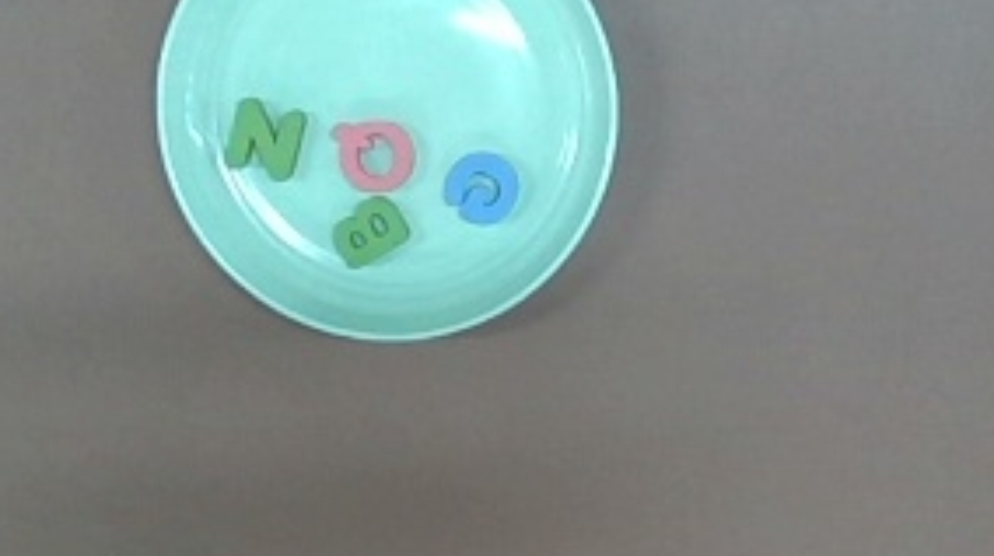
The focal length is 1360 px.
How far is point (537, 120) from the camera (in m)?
0.602
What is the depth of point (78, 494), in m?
0.639
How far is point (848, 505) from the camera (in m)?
0.631
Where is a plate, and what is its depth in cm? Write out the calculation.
Position in the image: (390, 92)
Endpoints: (159, 108), (617, 108)
Size in the image = 617 - 159 = 458 px
Physical size ~ 19.8 cm
Distance from the camera = focal length * physical size / size in the image = 1360 * 19.8 / 458 = 58.8 cm
